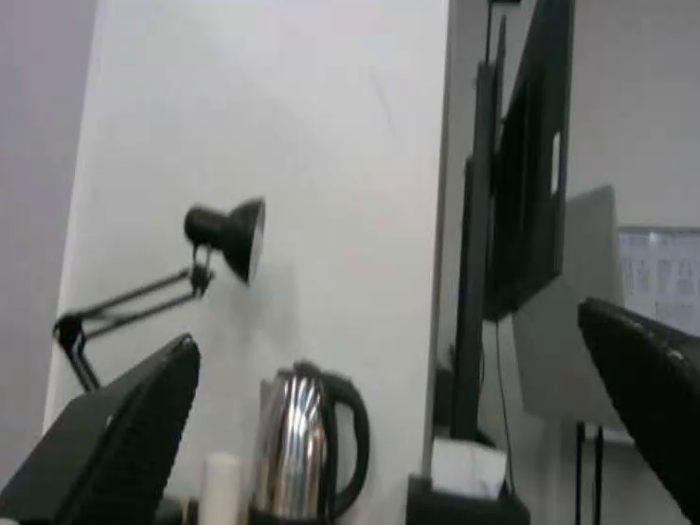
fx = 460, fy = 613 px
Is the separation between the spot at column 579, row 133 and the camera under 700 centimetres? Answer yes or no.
Yes

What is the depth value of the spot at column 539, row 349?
Approximately 185 centimetres.

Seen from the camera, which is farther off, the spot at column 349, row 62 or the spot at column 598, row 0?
The spot at column 598, row 0.

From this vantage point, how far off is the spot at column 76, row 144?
Approximately 107 centimetres.

